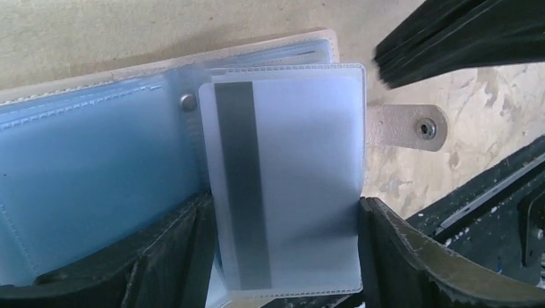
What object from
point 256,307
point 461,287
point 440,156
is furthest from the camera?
point 440,156

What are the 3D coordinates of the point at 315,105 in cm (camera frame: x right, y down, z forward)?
(1.5, -1.7, 13.5)

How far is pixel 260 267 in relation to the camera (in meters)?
0.154

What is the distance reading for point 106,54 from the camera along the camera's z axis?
0.130 meters

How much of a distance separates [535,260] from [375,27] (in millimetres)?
322

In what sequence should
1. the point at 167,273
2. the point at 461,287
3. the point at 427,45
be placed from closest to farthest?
the point at 461,287
the point at 167,273
the point at 427,45

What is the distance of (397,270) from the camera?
0.085 metres

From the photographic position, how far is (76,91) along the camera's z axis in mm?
123

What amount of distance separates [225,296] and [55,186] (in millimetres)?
81

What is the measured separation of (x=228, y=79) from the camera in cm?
13.2

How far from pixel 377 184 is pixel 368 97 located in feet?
0.171

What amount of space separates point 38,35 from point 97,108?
26mm

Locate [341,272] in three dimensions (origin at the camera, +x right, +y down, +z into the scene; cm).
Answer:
(2.7, 4.7, 15.2)

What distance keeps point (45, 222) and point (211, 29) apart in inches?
3.38

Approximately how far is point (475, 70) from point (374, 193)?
125mm

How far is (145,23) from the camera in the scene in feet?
0.441

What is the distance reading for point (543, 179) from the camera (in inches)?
14.08

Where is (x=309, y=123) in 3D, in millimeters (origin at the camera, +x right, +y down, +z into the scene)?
(13, -11, 137)

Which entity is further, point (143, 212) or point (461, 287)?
point (143, 212)

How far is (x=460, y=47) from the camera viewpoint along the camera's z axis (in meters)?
0.116

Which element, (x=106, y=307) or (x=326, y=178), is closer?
(x=106, y=307)

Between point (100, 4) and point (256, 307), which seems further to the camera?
point (256, 307)

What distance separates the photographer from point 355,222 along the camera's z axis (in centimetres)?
14.6
